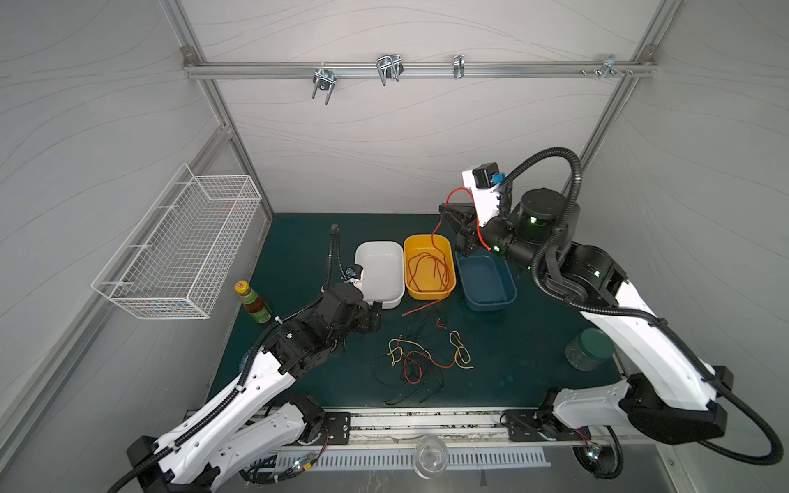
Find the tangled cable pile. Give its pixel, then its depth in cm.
(415, 360), 85.0 cm
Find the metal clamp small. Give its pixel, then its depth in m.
(459, 70), 0.795 m
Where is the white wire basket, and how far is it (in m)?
(176, 262), 0.690 m
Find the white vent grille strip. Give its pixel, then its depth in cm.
(318, 459), 70.4 cm
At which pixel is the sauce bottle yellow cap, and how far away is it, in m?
(254, 305), 0.850 m
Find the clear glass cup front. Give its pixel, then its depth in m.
(430, 453), 0.648 m
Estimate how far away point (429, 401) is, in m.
0.785
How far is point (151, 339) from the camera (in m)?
0.674
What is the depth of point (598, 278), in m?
0.390
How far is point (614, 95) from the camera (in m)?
0.900
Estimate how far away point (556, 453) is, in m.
0.721
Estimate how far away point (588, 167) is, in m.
1.073
